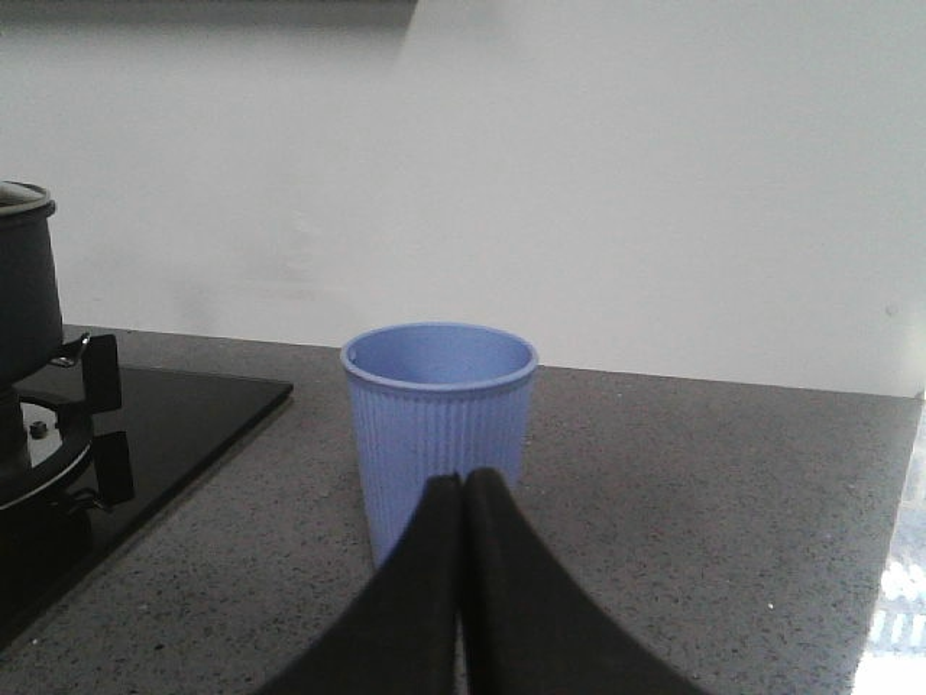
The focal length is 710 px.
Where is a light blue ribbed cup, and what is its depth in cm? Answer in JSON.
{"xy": [439, 390], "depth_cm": 25.6}
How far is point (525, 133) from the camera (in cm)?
55.2
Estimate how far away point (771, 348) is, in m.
0.557
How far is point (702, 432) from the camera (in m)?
0.481
